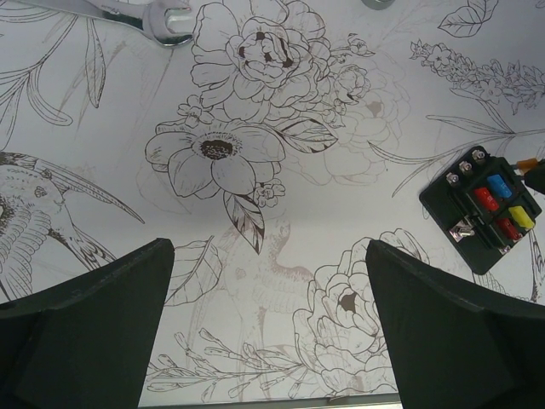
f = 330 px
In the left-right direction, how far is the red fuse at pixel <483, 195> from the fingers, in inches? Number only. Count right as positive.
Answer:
6.4
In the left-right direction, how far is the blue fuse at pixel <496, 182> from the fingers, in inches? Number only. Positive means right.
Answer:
6.9
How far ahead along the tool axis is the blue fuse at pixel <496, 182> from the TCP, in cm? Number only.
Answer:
9.0
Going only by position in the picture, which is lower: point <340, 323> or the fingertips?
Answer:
point <340, 323>
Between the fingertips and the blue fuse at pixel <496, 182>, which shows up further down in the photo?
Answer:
the fingertips
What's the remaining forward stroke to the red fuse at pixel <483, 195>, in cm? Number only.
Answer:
8.1
